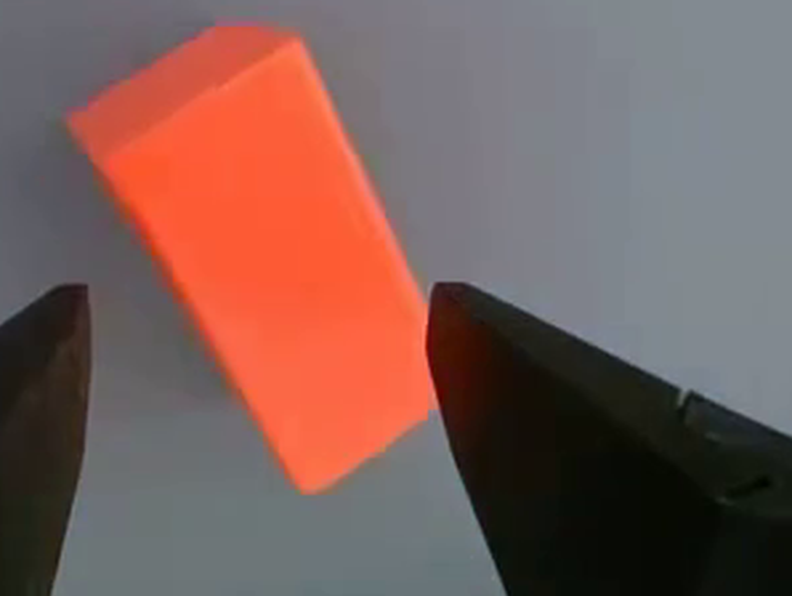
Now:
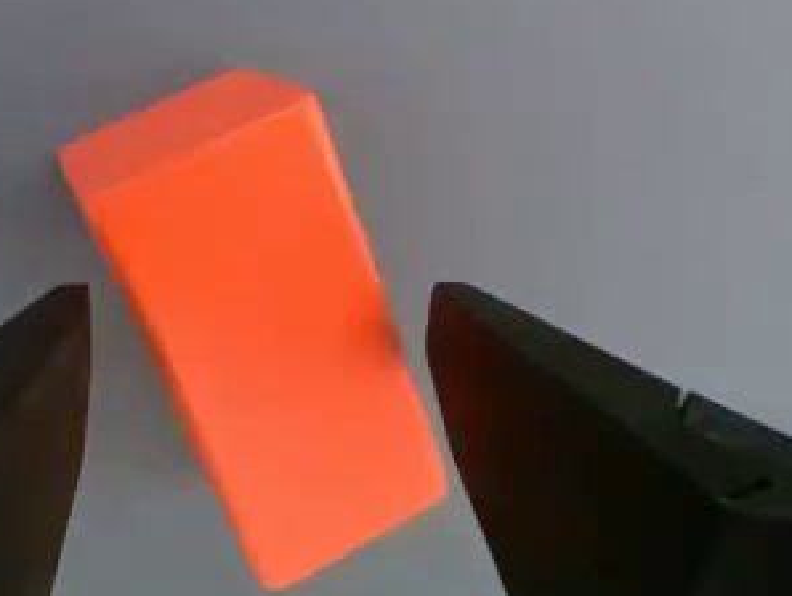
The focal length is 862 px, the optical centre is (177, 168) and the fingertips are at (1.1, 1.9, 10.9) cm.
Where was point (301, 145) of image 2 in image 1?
[294, 90]
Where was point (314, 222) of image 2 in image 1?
[316, 165]
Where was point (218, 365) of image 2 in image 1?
[238, 302]
